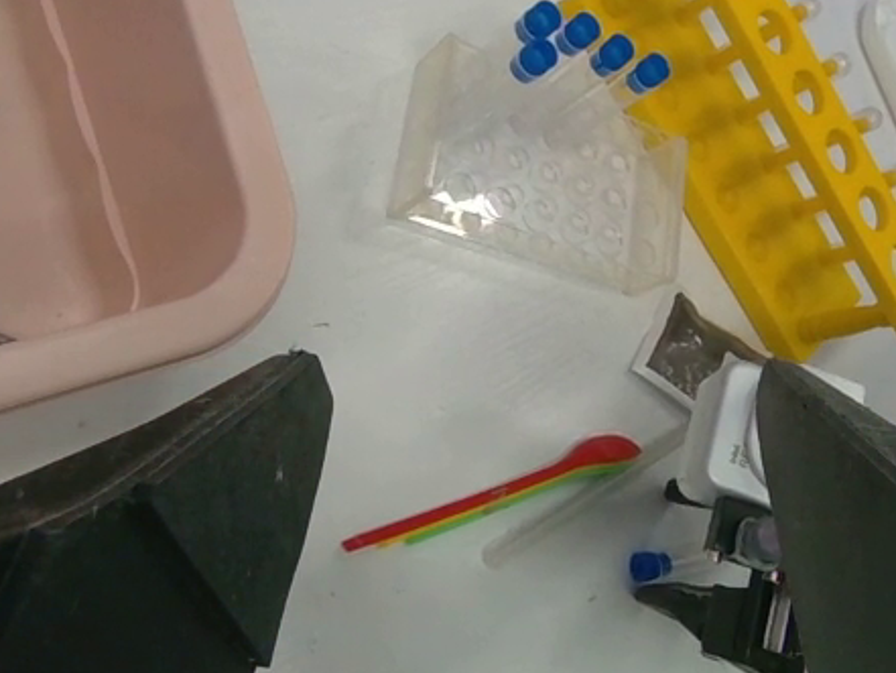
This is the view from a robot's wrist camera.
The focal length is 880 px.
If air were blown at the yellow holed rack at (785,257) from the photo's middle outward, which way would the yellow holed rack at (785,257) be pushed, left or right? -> right
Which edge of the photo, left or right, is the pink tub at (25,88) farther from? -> right
